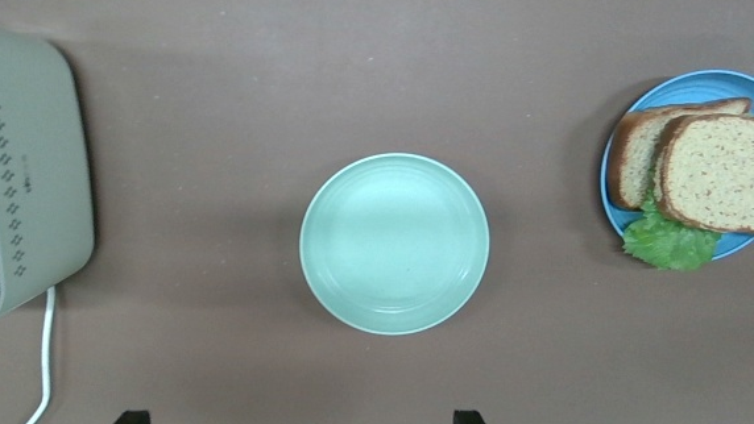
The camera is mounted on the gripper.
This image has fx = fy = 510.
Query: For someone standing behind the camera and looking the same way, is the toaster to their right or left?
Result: Left
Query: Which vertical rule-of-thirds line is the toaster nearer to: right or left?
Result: Left
